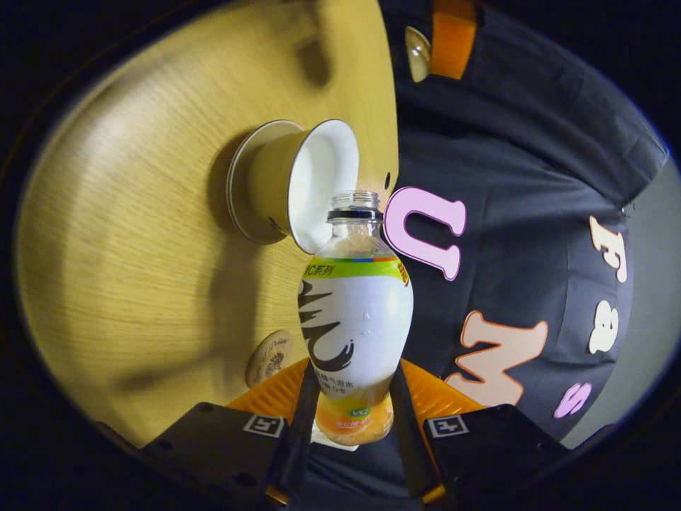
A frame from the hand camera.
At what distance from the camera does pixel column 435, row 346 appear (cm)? 60.7 cm
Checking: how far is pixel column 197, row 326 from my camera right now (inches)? 5.0 in
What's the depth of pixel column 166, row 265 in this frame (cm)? 10.1 cm
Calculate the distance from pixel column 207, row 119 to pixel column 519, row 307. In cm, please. 85.4 cm
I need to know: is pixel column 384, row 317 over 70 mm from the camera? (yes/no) Yes
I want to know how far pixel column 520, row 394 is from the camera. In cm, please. 42.2 cm
